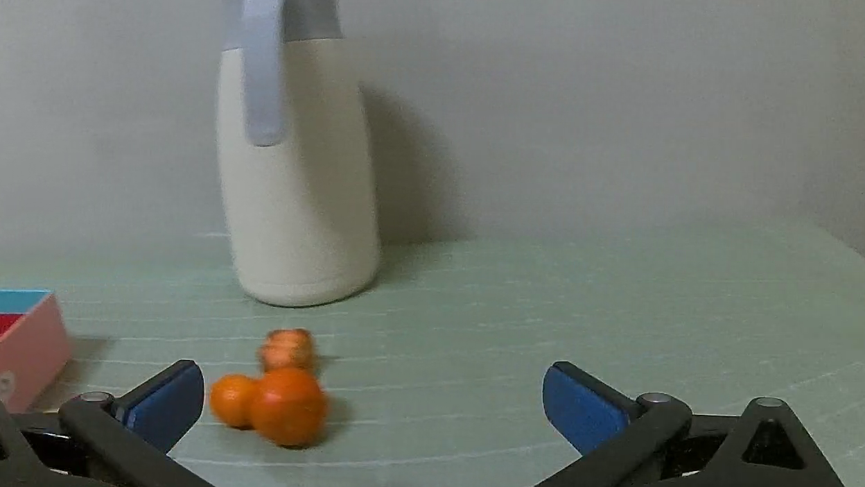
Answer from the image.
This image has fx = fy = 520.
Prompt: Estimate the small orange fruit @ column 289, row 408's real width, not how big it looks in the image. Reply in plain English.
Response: The true width of the small orange fruit @ column 289, row 408 is 0.038 metres.

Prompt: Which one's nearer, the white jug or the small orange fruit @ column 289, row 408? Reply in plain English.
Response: When the white jug and the small orange fruit @ column 289, row 408 are compared by distance to the camera, the closer is the small orange fruit.

